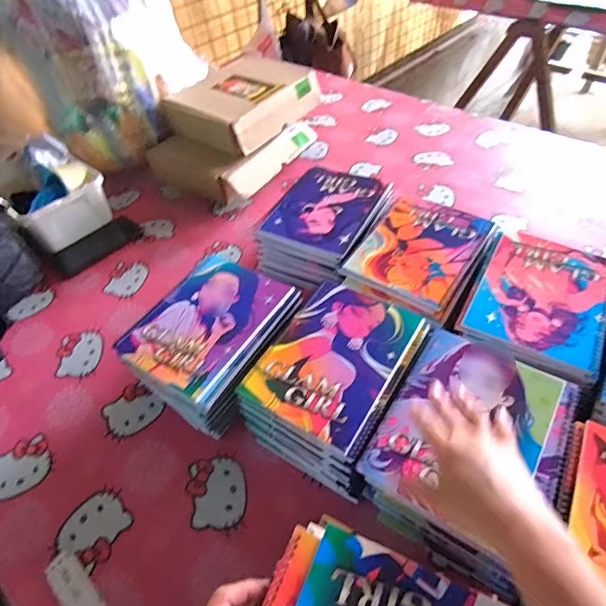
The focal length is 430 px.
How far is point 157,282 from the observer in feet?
2.47

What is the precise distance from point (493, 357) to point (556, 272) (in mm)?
183

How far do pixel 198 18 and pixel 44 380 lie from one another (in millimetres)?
1177

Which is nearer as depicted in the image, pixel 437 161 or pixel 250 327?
pixel 250 327

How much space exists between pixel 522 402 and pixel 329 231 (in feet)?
1.16

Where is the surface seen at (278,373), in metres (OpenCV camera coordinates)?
(-0.029, 0.082, 0.502)

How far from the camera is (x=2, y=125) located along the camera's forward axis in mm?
829

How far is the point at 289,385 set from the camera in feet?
1.61

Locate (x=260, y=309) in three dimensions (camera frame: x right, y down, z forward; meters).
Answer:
(-0.056, 0.009, 0.568)

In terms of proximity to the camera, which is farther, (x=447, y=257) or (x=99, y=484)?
(x=447, y=257)

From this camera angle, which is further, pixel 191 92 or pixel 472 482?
pixel 191 92

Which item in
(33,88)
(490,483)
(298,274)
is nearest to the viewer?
(490,483)

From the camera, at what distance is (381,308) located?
21.60 inches

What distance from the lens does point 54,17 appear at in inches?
30.69

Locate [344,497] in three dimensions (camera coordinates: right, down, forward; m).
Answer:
(0.048, 0.223, 0.493)

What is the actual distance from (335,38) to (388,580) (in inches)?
65.00

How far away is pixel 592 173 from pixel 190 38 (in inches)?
46.01

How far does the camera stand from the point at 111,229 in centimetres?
84.9

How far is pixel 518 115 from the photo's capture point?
2.06 meters

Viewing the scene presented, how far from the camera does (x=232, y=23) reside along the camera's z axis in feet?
4.49

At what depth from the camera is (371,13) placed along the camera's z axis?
5.865ft

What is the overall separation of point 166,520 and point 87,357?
11.35 inches

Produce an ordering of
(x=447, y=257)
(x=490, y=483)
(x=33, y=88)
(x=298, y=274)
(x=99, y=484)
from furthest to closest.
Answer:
1. (x=33, y=88)
2. (x=298, y=274)
3. (x=447, y=257)
4. (x=99, y=484)
5. (x=490, y=483)
